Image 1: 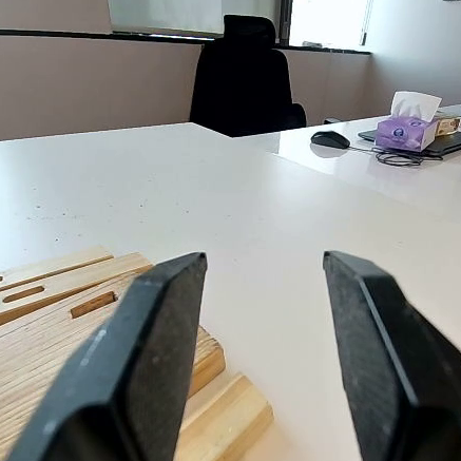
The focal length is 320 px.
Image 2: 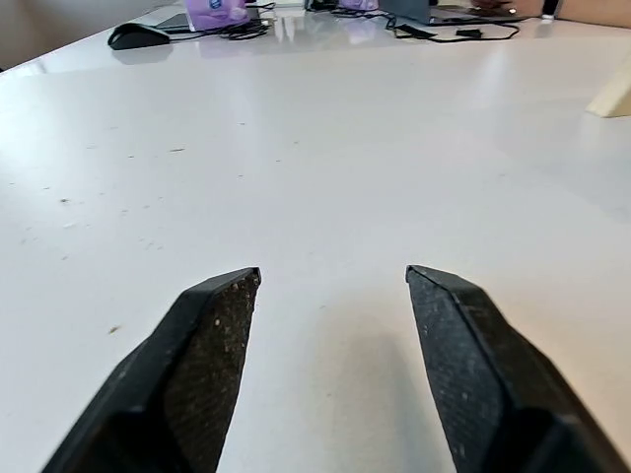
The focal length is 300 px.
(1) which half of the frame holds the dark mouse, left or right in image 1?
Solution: right
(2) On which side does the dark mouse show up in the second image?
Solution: left
